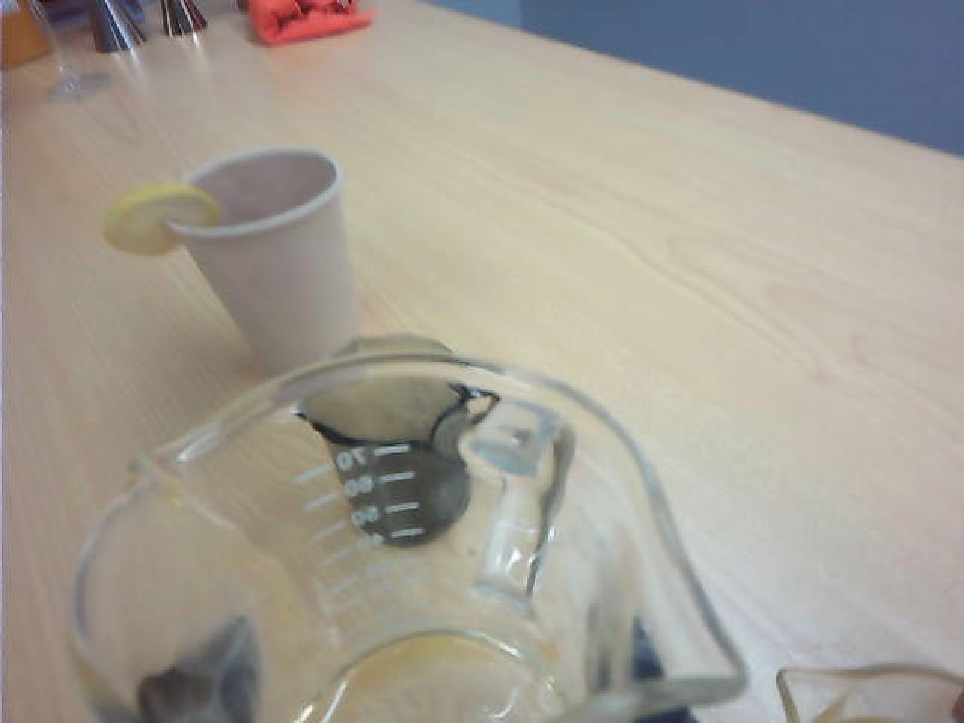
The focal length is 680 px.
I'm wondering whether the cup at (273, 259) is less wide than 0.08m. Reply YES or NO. YES
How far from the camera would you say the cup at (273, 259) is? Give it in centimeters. Around 28.4cm
